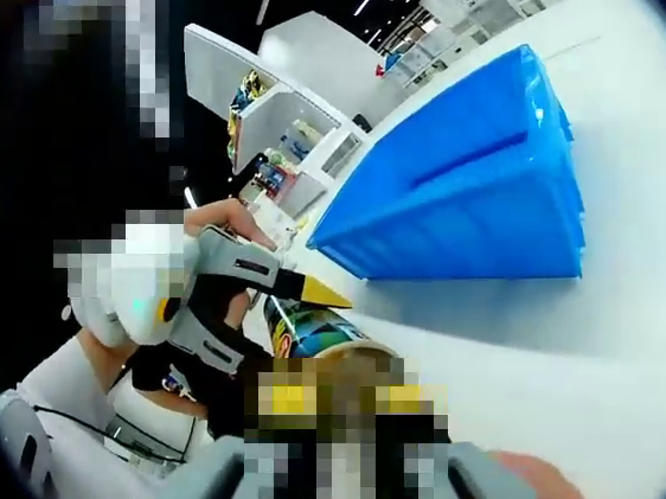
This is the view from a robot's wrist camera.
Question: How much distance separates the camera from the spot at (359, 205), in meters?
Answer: around 0.268 meters

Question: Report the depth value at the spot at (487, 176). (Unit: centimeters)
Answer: around 6.8 centimeters

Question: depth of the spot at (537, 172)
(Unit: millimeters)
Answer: around 54 millimeters

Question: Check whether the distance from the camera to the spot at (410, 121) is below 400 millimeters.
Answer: yes

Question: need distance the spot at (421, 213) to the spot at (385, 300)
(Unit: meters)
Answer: around 0.119 meters

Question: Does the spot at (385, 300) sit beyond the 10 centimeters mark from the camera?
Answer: yes

